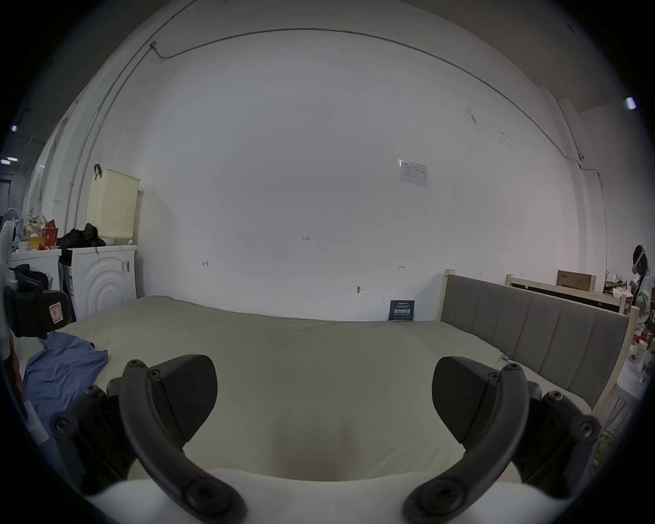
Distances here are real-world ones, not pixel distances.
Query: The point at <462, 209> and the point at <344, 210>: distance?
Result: ~90.5 cm.
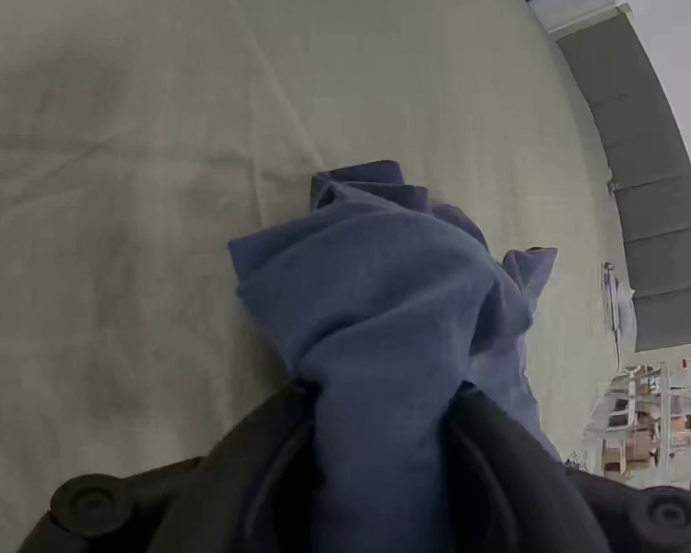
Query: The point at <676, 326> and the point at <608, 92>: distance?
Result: ~76.2 cm.
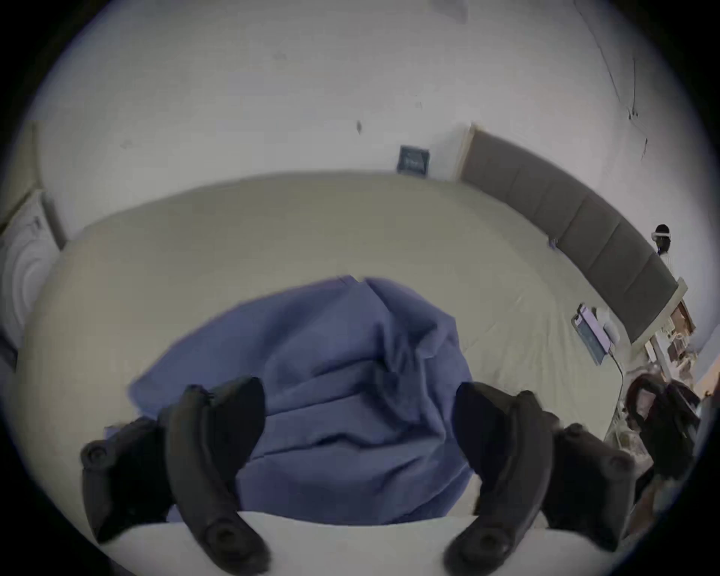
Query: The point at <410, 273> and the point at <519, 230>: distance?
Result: ~63.6 cm.
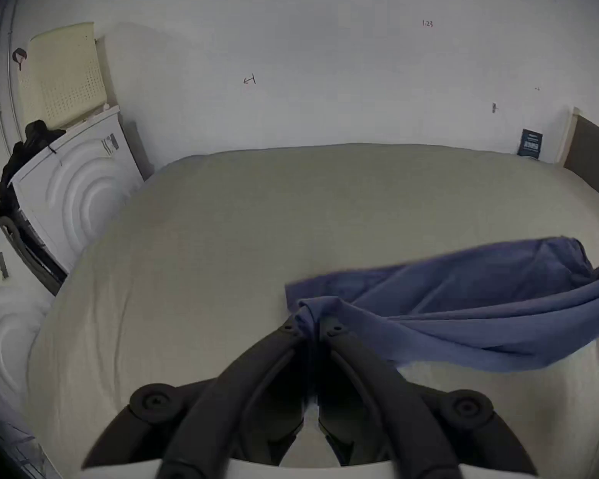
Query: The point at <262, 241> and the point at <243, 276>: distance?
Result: ~8.0 cm.
